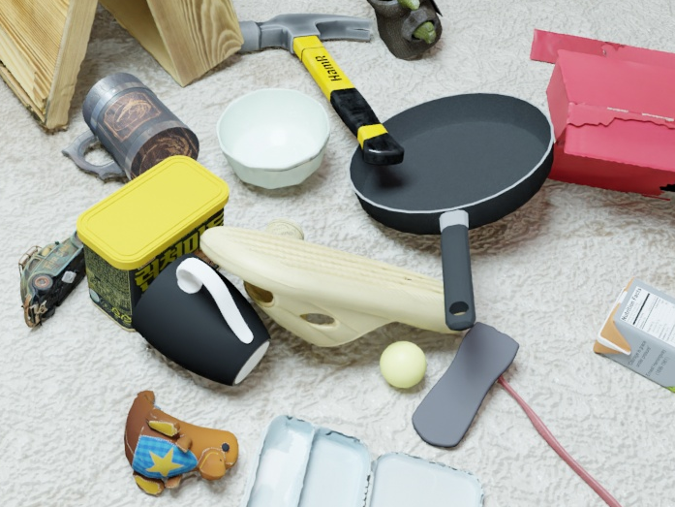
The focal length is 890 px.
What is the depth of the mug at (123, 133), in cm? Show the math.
Edge pixels: (107, 76), (195, 159)
True span ≈ 12.5 cm
Span in the image = √((195 - 107)² + (159 - 76)²) = 121 px
Depth = focal length × true span / span in the image = 890 × 12.5 / 121 = 91.9 cm
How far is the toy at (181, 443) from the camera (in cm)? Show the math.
Edge pixels: (124, 444), (238, 444)
True span ≈ 9.2 cm
Span in the image = 238 - 124 = 114 px
Depth = focal length × true span / span in the image = 890 × 9.2 / 114 = 71.8 cm
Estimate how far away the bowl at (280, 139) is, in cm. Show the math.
Edge pixels: (217, 134), (330, 134)
True span ≈ 11.7 cm
Span in the image = 330 - 217 = 113 px
Depth = focal length × true span / span in the image = 890 × 11.7 / 113 = 92.2 cm
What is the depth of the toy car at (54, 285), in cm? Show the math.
Edge pixels: (35, 245), (35, 326)
True span ≈ 7.3 cm
Span in the image = 326 - 245 = 81 px
Depth = focal length × true span / span in the image = 890 × 7.3 / 81 = 80.2 cm
